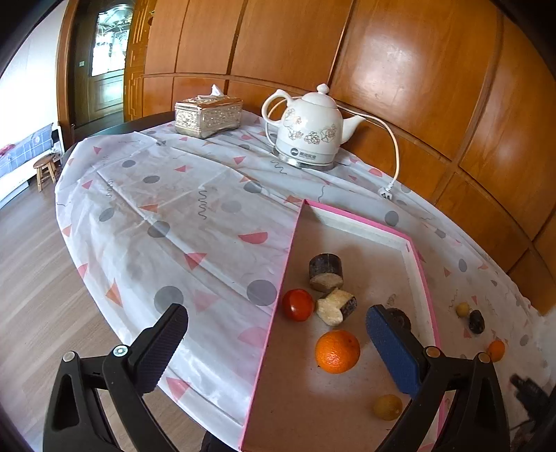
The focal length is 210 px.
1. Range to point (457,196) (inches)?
Approximately 15.7in
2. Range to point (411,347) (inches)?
Approximately 2.6in
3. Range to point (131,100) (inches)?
Approximately 57.5in
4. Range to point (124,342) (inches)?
Approximately 6.4in
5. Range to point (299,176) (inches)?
Approximately 15.5in
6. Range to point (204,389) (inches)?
Approximately 5.6in
